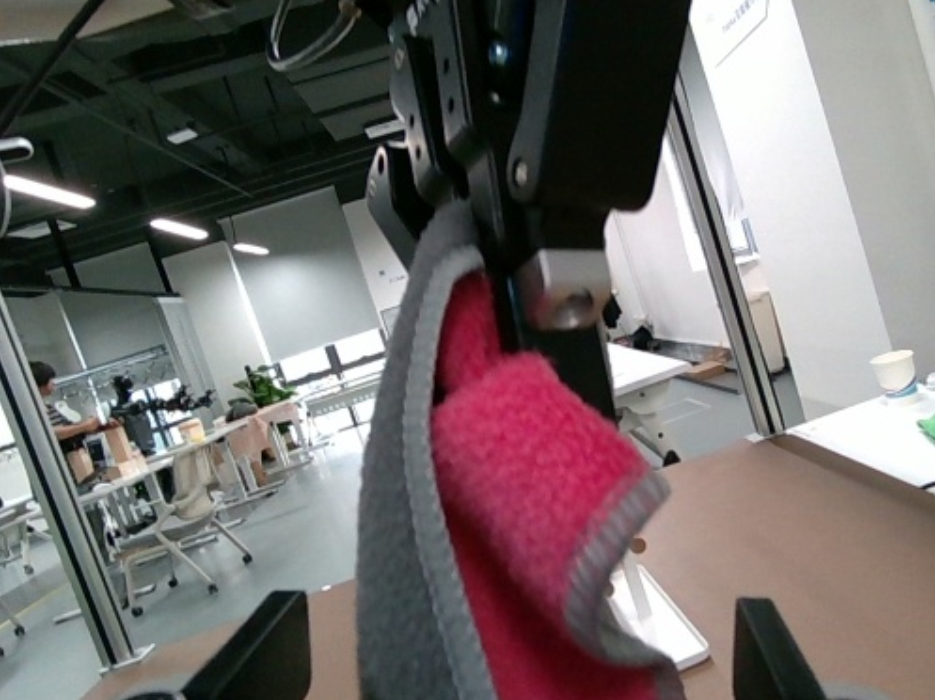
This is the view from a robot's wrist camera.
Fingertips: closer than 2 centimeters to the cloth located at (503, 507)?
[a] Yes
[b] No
[b]
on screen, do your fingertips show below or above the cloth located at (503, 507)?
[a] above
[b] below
[b]
